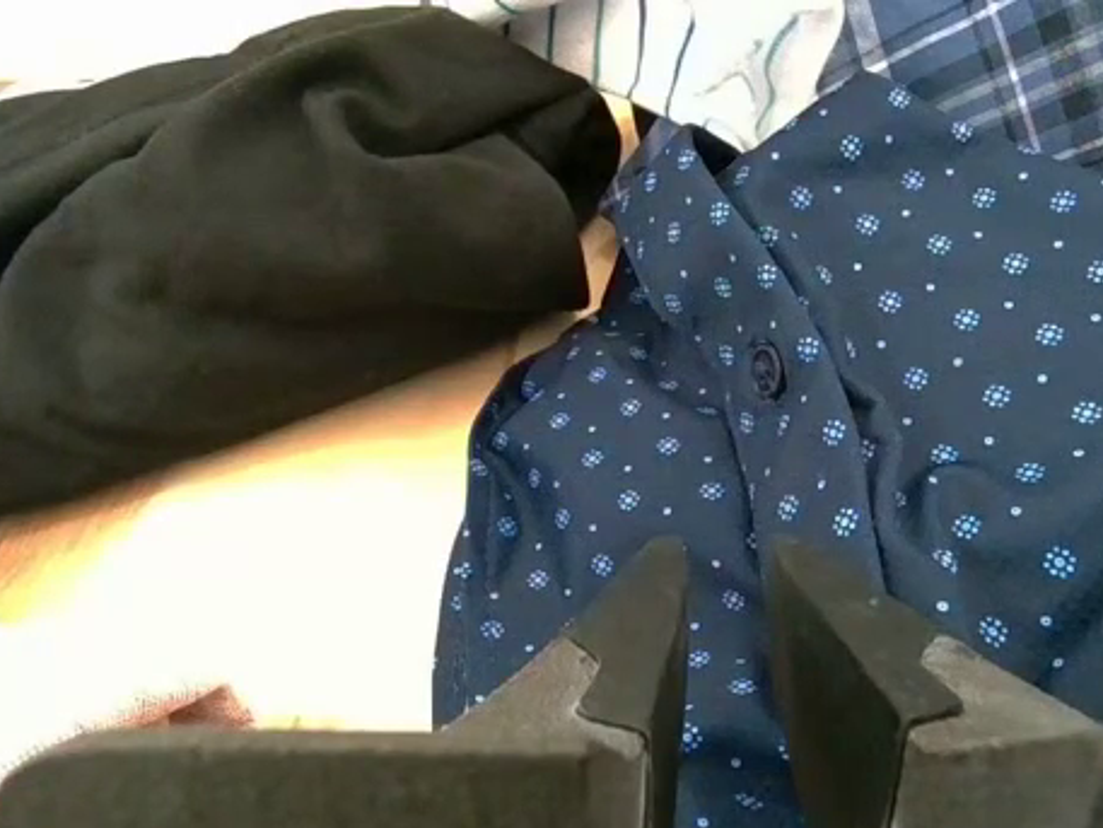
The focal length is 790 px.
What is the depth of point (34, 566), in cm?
20.5
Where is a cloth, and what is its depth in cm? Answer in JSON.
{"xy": [187, 245], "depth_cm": 18.6}
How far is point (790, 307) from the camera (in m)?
0.16
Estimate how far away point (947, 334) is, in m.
0.15
